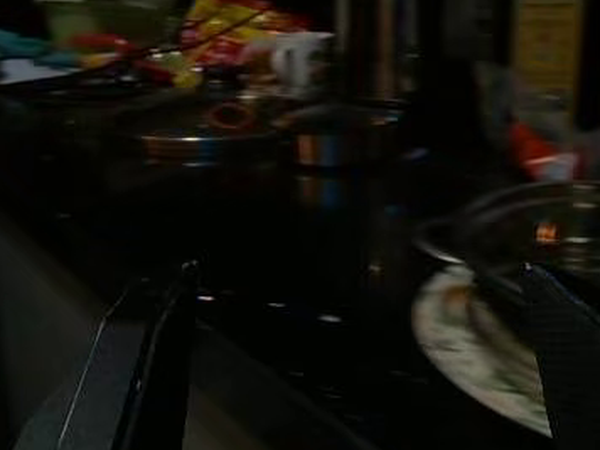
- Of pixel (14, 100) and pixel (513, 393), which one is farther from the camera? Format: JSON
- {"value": "pixel (14, 100)"}
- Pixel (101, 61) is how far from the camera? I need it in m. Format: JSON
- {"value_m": 1.03}
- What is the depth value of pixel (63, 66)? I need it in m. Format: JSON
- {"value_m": 1.03}
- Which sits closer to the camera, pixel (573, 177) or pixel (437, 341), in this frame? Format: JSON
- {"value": "pixel (437, 341)"}
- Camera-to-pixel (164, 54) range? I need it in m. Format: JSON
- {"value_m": 0.97}
